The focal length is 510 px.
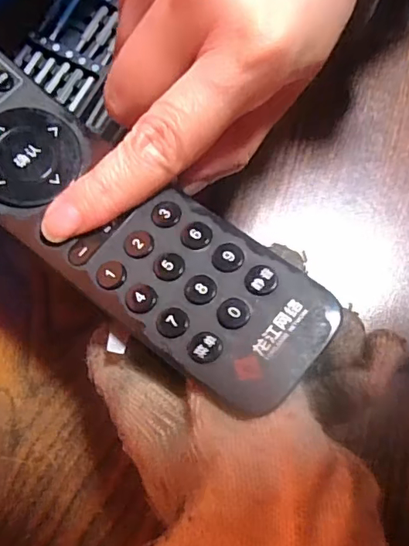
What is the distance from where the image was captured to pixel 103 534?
19.3cm

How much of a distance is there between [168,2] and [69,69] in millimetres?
114

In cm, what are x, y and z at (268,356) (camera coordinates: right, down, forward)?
(1.8, 2.4, 13.8)

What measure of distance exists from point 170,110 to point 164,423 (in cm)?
8.9

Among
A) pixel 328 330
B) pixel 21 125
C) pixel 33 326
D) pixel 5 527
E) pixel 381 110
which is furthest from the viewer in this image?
pixel 381 110

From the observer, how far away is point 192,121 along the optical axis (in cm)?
15.3

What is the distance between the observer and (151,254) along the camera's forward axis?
154 mm

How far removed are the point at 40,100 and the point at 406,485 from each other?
0.20 m

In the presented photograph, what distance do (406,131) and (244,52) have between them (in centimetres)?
14.6

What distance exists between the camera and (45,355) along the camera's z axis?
0.714ft

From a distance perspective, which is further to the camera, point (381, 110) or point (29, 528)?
point (381, 110)

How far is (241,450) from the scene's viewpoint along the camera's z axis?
0.411 feet

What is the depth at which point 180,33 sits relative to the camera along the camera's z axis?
0.15 m

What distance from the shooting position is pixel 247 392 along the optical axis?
0.13 meters

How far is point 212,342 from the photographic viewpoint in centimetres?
14.0

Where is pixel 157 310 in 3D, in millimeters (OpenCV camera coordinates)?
(-14, 11, 146)

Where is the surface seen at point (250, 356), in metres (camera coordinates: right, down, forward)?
(0.013, 0.024, 0.139)

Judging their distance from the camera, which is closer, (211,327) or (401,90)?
(211,327)

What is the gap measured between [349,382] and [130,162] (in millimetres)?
95

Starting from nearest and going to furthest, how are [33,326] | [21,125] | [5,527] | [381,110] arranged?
[21,125]
[5,527]
[33,326]
[381,110]

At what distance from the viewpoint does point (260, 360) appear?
0.453 feet

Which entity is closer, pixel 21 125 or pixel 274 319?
pixel 274 319

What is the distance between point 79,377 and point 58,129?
100 mm
